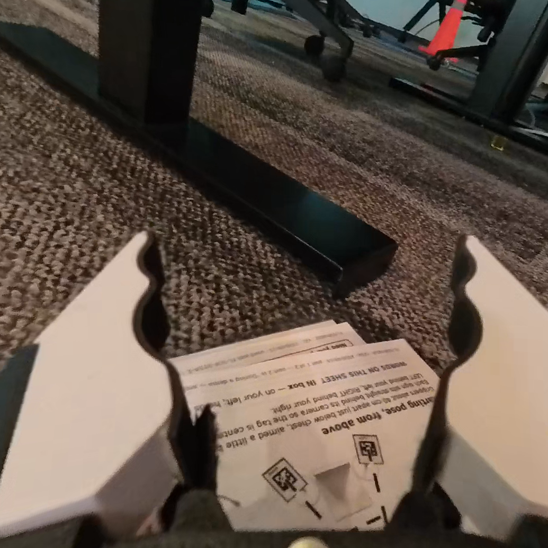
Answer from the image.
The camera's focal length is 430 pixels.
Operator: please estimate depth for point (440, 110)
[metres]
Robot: Point (440, 110) sits about 1.149 metres away.
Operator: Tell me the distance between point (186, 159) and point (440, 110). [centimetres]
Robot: They're about 103.1 centimetres apart.
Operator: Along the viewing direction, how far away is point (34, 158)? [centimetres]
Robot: That's 34.9 centimetres.
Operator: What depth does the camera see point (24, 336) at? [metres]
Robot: 0.207 metres or so.
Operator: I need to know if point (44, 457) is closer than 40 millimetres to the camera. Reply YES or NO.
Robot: NO
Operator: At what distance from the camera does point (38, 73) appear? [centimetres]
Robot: Estimated at 50.1 centimetres.
